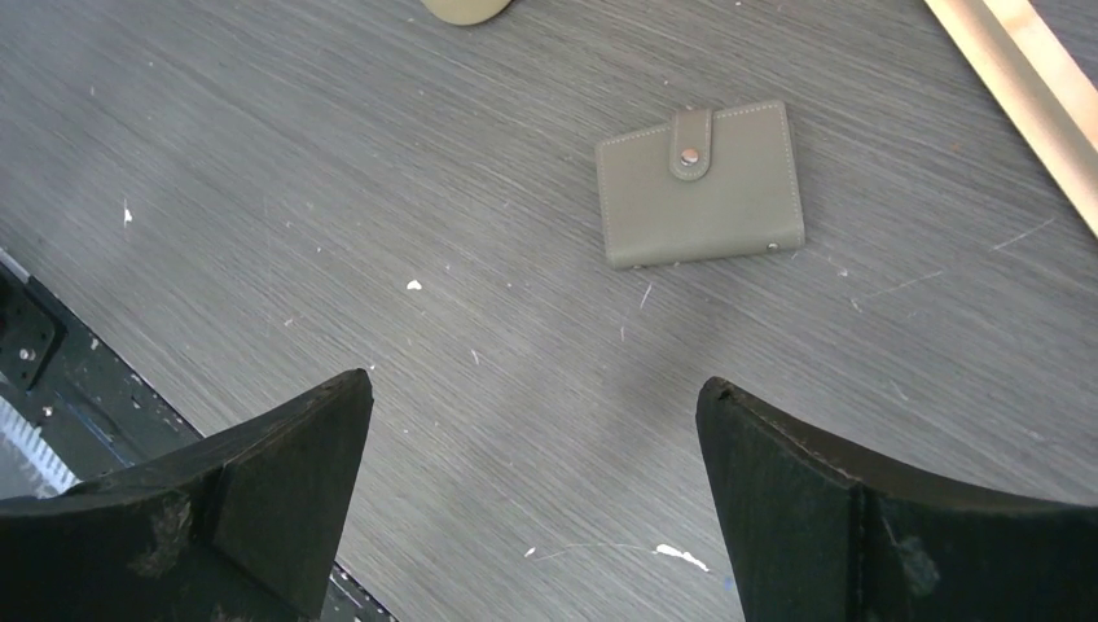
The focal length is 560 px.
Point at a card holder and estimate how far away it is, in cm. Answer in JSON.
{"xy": [699, 195], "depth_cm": 30.1}
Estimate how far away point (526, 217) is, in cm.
35.1
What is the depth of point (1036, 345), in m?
0.267
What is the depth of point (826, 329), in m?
0.295
